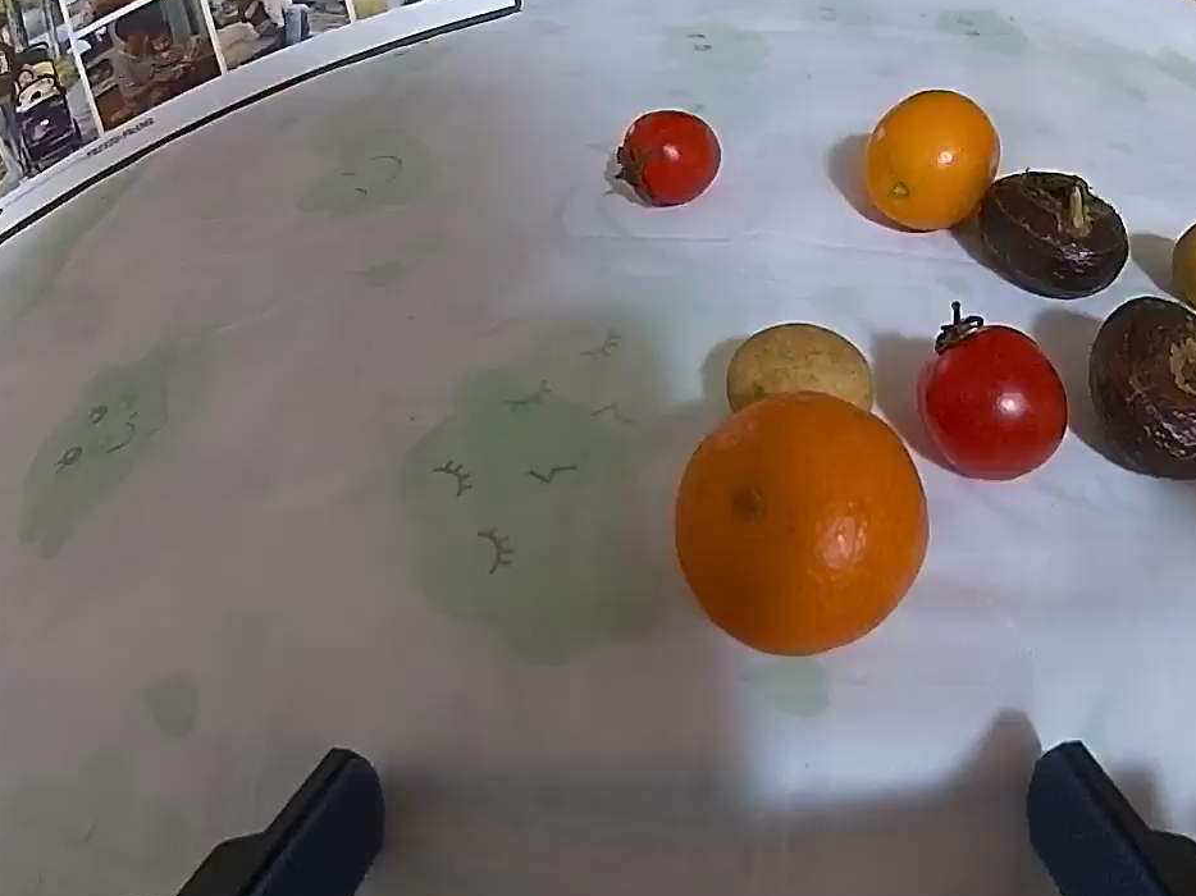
In the camera's view, should the gripper head right or left to get from the red tomato seen at (x=994, y=403) to the oval orange fruit seen at (x=802, y=502)? Left.
If this photo were flipped top-to-bottom, would the oval orange fruit seen at (x=802, y=502) be to the right or left of the red tomato seen at (x=994, y=403)? Left.
Suppose the image is a map with north at the bottom. Is the oval orange fruit seen at (x=802, y=502) north of the small tan fruit seen at (x=788, y=357)? Yes.
If the small tan fruit seen at (x=788, y=357) had to be moved to sit on the centre marker, should it go left or right? Left.
Is the x-value of the small tan fruit seen at (x=788, y=357) larger than that of the dark brown fruit seen at (x=1172, y=387) in the image? No.
